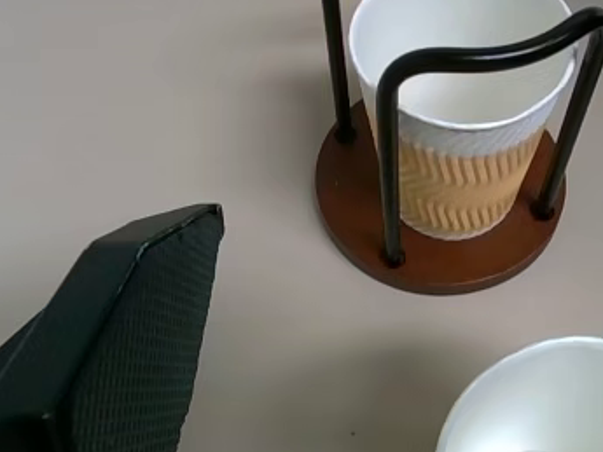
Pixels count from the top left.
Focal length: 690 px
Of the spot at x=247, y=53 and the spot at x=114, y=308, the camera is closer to the spot at x=114, y=308.
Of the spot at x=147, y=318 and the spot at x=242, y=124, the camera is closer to the spot at x=147, y=318.
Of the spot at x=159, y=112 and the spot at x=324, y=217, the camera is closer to the spot at x=324, y=217.
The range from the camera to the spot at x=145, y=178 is 31 cm.
